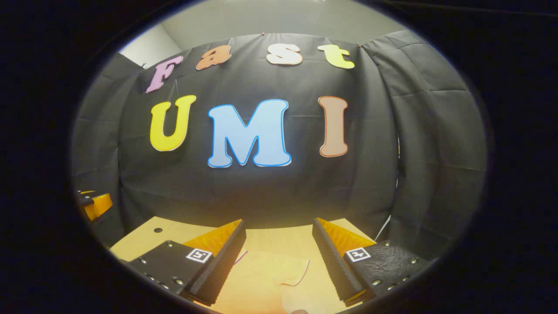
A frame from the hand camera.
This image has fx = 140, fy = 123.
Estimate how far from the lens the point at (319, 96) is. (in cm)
61.0
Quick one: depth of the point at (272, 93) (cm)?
59.6
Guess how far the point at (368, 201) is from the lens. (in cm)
59.5
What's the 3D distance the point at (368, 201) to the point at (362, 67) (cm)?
95.8
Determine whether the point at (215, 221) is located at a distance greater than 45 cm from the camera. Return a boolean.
true
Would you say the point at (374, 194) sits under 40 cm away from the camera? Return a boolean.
false
